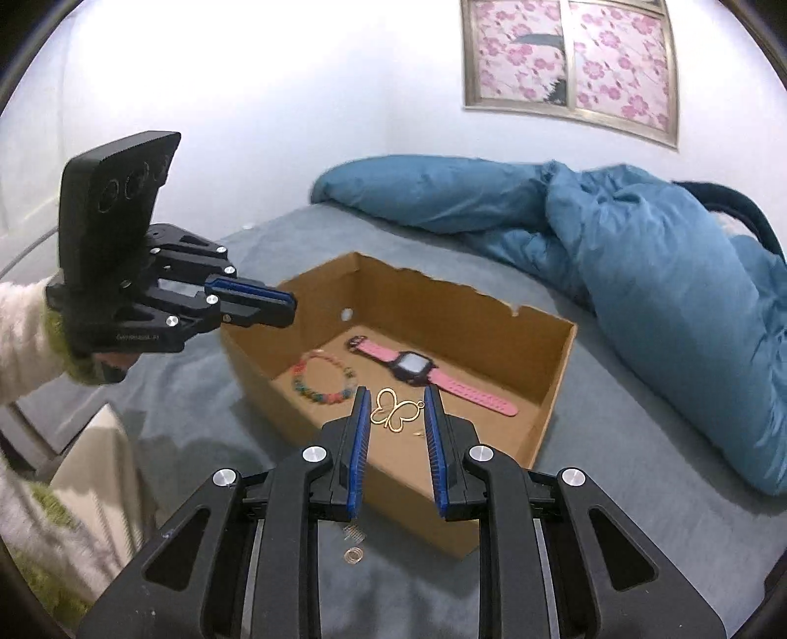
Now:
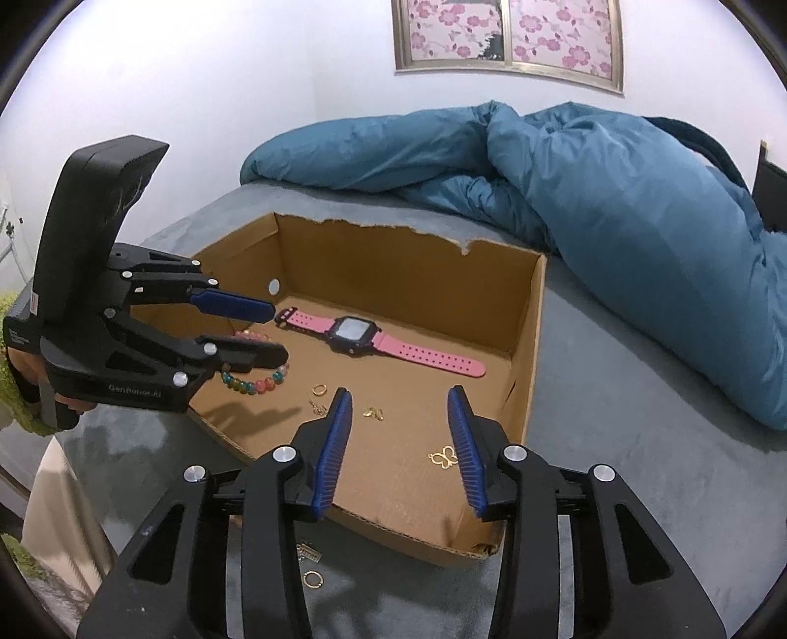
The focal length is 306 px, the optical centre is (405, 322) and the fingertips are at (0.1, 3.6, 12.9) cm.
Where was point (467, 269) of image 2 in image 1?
[514, 329]
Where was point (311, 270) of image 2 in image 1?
[383, 307]
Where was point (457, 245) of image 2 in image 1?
[509, 307]
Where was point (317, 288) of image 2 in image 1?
[387, 324]
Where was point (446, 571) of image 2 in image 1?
[465, 564]
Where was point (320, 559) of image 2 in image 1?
[363, 539]
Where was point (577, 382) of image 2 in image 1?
[591, 431]
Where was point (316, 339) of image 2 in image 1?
[381, 366]
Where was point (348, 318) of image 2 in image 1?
[410, 353]
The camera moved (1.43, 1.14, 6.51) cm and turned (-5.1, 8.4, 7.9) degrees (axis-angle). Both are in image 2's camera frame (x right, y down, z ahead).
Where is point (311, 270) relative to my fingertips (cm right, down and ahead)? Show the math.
Same point in image 1: (383, 307)
Lens distortion: too large to triangulate
Depth by eye ≈ 34.3 cm
Right of the camera ≈ -11.1 cm
Down from the camera ≈ -6.2 cm
Offset = (right, down, depth) - fingertips = (-11.1, -6.2, 34.3) - (0.1, 3.6, 12.9) = (-11.2, -9.8, 21.4) cm
Would closing now pinch that exact spot? no
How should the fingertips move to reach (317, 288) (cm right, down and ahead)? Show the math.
Same point in image 1: (387, 324)
Lens distortion: too large to triangulate
Depth by eye ≈ 35.7 cm
Right of the camera ≈ -10.6 cm
Down from the camera ≈ -4.1 cm
Offset = (right, down, depth) - fingertips = (-10.6, -4.1, 35.7) - (0.1, 3.6, 12.9) = (-10.7, -7.7, 22.8) cm
Would closing now pinch that exact spot? no
